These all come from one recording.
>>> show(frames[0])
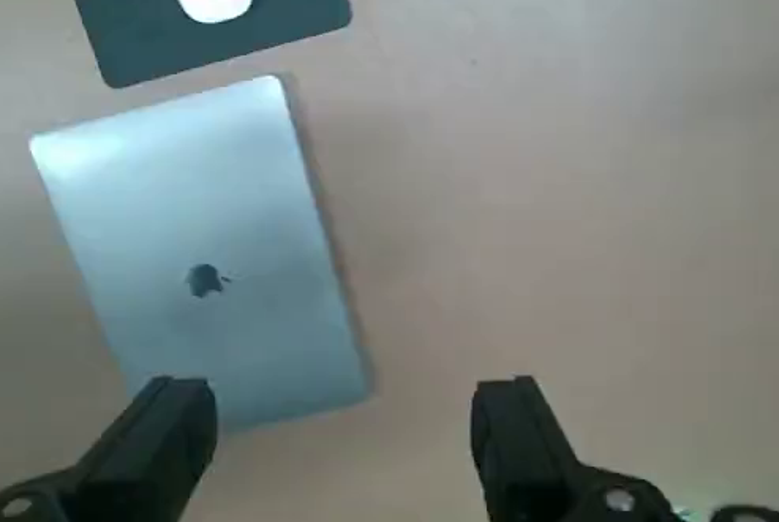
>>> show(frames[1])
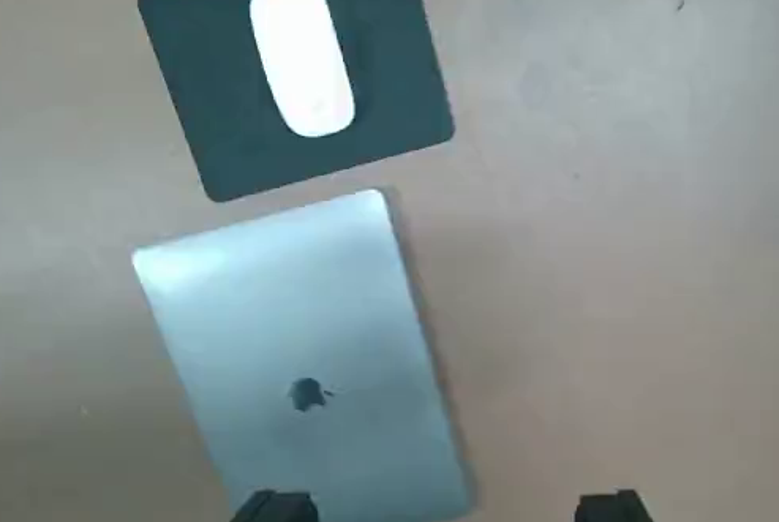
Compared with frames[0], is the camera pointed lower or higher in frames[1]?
higher
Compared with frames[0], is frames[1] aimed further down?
no
